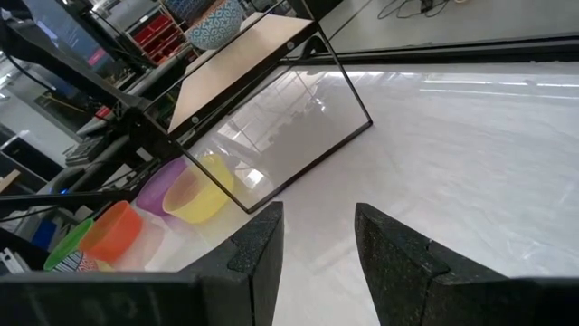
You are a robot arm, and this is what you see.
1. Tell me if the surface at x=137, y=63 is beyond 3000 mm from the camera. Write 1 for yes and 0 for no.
0
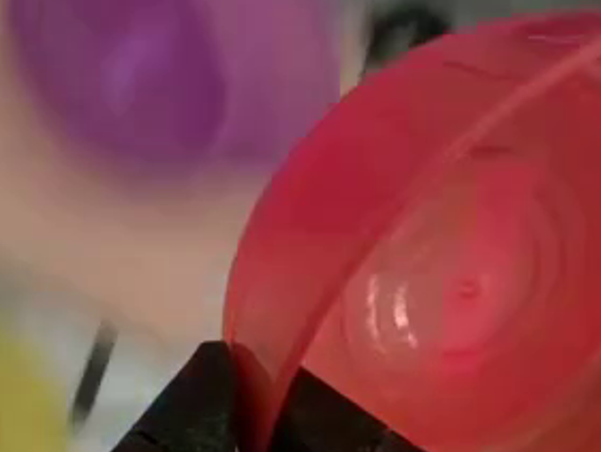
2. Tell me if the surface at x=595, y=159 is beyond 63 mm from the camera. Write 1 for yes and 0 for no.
1
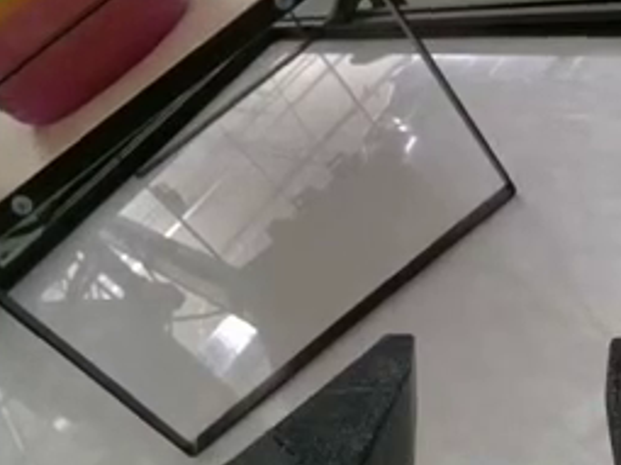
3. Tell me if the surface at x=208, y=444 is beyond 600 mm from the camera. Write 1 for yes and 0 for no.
0
